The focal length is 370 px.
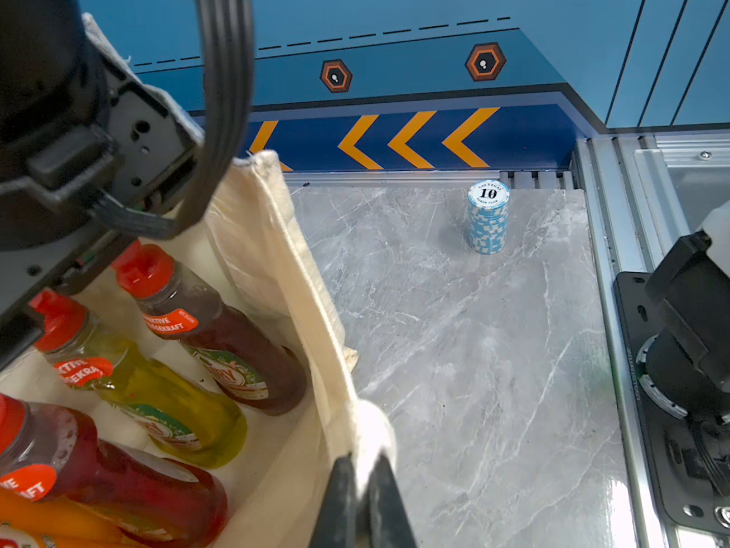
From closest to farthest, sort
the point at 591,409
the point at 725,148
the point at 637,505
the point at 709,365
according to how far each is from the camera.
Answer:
the point at 709,365, the point at 637,505, the point at 591,409, the point at 725,148

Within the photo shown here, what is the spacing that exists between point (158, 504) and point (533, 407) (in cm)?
29.2

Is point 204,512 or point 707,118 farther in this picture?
point 707,118

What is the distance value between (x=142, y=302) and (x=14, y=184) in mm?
135

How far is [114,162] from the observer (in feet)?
0.325

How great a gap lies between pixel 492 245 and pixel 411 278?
0.094m

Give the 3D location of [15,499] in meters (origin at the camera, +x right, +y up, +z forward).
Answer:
(-0.193, -0.117, 0.210)

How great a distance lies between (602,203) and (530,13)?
21.8 cm

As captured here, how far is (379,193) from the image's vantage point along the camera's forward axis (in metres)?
0.516

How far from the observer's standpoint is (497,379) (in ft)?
1.118

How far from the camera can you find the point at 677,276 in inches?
9.13

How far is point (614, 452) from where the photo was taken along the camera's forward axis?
292 mm

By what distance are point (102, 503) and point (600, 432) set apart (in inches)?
13.84

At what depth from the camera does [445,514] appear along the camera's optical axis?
0.289 metres

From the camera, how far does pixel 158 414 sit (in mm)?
263

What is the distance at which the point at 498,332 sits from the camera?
366 mm

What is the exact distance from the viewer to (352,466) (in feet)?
0.287

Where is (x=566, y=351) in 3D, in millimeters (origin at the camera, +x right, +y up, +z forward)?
(184, -66, 344)

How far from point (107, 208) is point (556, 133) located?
55.1 cm

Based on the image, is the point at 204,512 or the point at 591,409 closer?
the point at 204,512

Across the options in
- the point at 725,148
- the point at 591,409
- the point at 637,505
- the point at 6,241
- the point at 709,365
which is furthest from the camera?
the point at 725,148

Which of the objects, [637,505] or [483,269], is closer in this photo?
[637,505]

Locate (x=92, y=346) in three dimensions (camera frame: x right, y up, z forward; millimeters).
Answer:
(-162, -40, 223)
